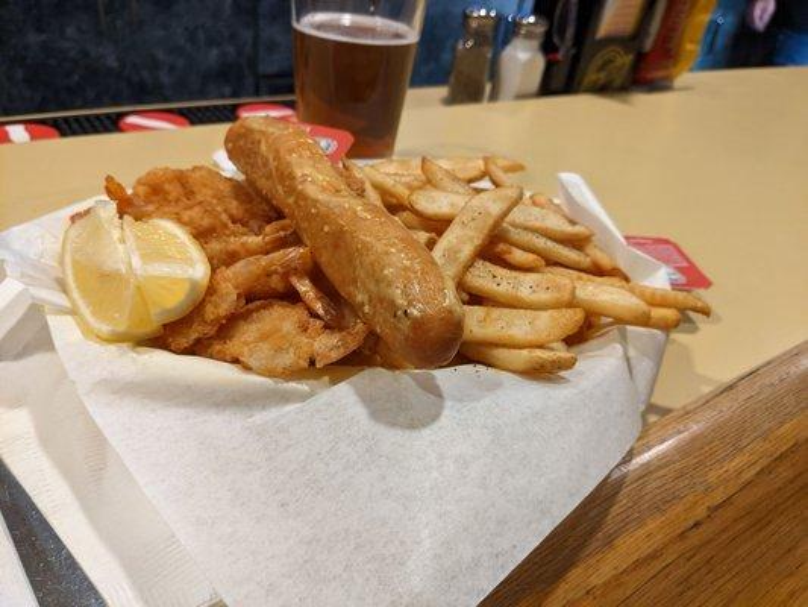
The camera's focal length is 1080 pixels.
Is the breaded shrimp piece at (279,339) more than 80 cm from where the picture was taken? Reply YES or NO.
NO.

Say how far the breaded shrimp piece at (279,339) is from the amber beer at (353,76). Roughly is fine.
29 cm.

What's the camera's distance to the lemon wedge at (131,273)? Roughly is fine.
44 cm.

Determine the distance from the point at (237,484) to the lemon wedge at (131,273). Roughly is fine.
10 cm.

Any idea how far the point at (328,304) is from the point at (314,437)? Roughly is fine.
7 cm.

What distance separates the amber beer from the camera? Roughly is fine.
70 cm.

